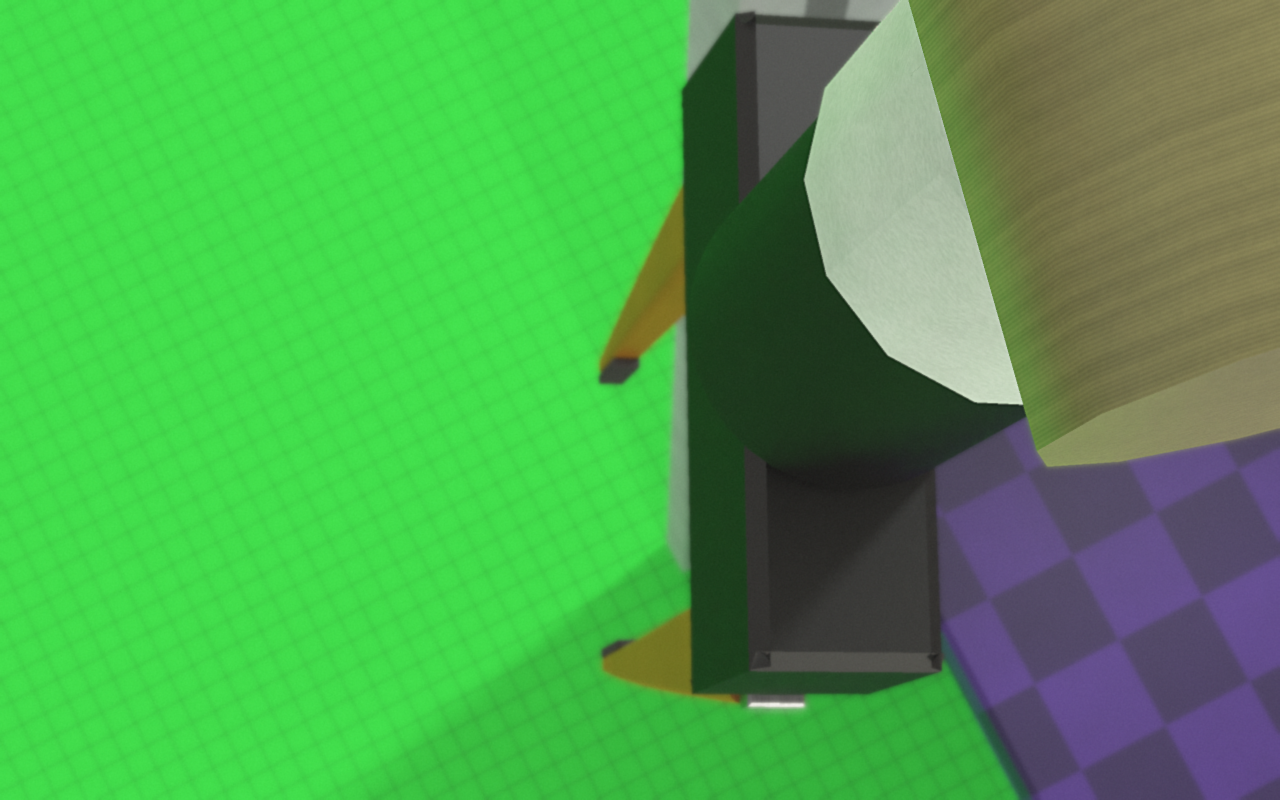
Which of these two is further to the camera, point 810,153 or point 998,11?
point 810,153

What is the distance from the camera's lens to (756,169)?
379mm

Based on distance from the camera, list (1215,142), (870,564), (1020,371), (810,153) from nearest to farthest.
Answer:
(1215,142)
(1020,371)
(810,153)
(870,564)

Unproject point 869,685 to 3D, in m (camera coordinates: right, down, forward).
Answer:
(0.034, 0.042, 0.391)

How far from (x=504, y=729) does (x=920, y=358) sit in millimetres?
1227

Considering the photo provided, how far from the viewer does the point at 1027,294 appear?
8.94 inches

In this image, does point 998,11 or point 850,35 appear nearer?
point 998,11

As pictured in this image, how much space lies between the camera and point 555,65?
1.57 meters

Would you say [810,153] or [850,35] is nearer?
[810,153]

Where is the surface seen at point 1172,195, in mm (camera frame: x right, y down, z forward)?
(42, -16, 211)

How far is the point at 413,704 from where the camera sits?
1.51 metres

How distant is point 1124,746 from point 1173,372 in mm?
540

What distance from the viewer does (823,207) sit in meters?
0.30

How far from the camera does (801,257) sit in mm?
314

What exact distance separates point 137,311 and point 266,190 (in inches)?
4.06

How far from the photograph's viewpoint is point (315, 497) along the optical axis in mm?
1527

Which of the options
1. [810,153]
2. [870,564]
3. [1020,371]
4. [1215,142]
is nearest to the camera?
[1215,142]

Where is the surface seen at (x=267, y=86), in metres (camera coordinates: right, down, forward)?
(-0.220, -0.185, 1.570)

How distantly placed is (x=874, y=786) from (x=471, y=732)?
0.752ft

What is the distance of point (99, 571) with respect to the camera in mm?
1520

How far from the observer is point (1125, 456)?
10.01 inches

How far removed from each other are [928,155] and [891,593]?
12.0 cm

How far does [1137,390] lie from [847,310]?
0.09 m
